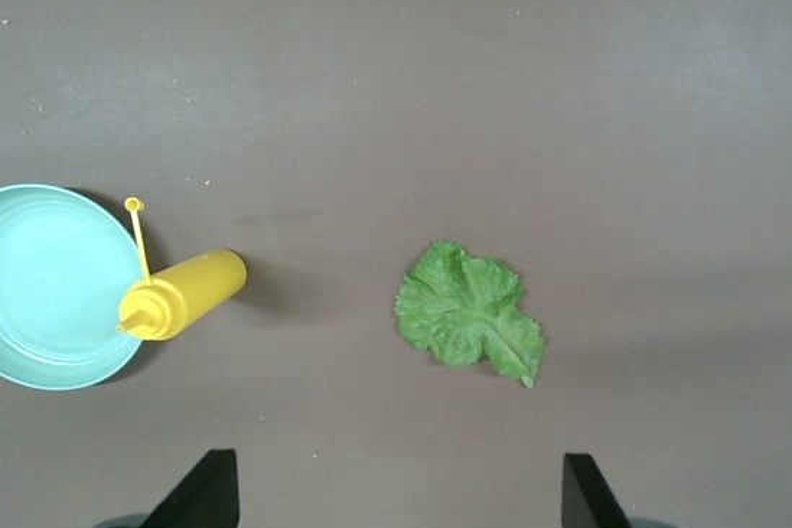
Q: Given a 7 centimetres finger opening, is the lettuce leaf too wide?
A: Yes.
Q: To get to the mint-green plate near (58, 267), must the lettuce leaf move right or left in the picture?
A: Left.
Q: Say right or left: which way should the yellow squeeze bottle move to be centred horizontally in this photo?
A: Right.
